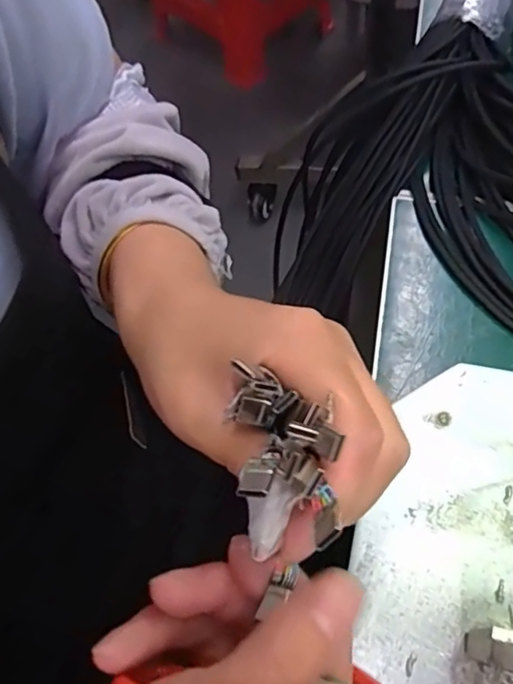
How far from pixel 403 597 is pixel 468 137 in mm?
253

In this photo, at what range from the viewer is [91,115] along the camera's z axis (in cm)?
29.9

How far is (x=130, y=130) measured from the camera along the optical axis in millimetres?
288

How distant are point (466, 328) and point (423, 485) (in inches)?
3.67

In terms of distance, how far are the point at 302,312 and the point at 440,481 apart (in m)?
0.11

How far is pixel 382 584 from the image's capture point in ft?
0.72

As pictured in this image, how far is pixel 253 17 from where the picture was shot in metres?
1.54

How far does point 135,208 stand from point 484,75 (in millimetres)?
209

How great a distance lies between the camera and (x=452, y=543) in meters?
0.22

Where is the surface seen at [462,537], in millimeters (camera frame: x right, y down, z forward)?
(86, 80, 223)

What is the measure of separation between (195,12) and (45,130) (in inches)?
59.08

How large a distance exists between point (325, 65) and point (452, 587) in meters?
1.57

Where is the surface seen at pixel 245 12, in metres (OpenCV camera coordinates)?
(-0.010, -0.859, 1.546)

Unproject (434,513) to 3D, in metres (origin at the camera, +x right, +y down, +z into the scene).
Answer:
(0.076, 0.072, 0.229)

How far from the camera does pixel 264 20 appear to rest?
1.54 metres

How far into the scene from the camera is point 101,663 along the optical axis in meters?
0.16

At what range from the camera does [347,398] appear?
16.0 centimetres

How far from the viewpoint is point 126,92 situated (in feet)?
1.03
